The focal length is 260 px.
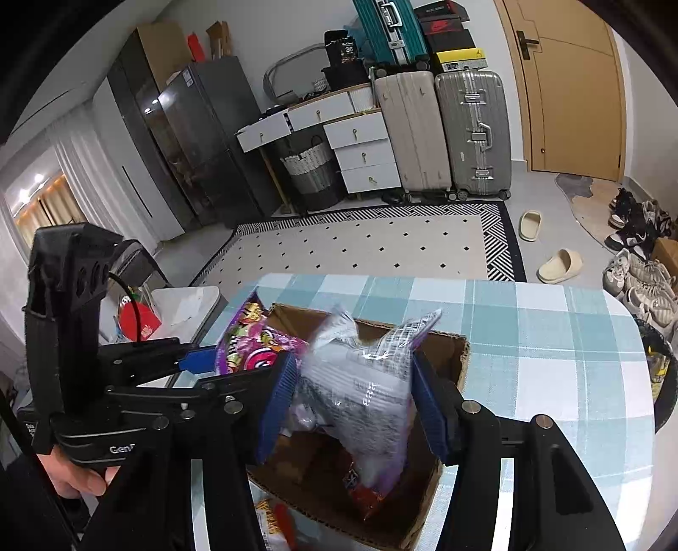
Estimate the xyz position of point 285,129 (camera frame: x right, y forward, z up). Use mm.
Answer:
(-459, 1530, 1143)

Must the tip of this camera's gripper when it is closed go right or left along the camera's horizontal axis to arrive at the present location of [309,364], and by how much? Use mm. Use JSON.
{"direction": "left", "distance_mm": 20}

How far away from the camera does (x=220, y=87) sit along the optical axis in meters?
1.467

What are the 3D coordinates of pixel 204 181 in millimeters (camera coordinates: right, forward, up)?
(-1462, 2132, 1114)

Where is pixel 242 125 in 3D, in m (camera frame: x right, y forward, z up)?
(-0.938, 1.773, 1.452)

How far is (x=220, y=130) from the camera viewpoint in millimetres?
1637

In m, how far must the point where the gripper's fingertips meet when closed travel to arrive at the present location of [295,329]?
0.173

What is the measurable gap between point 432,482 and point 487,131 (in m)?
1.591

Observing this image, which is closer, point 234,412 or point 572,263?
point 234,412

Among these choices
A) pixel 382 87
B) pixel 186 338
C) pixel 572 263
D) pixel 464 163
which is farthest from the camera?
pixel 464 163

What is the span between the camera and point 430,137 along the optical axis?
1.285 m

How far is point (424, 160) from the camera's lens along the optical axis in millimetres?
1416

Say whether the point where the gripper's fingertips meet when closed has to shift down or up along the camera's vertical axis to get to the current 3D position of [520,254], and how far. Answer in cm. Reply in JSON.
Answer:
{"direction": "up", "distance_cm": 22.2}

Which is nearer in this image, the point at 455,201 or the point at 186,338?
the point at 186,338

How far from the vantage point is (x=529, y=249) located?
1055 millimetres

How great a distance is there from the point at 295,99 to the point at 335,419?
6.899ft

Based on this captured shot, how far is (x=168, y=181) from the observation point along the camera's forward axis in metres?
2.310

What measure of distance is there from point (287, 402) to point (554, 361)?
0.311m

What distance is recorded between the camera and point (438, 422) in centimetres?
7.3

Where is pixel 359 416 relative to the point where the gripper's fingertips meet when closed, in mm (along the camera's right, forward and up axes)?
(3, -26, -17)

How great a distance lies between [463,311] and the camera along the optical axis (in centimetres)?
33.8

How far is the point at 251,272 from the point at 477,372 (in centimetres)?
164.6

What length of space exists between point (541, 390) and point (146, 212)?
4.074 metres

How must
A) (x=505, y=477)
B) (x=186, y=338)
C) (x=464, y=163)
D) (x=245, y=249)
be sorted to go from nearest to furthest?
(x=505, y=477) < (x=186, y=338) < (x=464, y=163) < (x=245, y=249)

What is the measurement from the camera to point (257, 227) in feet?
7.136

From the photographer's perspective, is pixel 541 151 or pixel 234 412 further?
pixel 541 151

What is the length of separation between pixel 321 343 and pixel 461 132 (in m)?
1.557
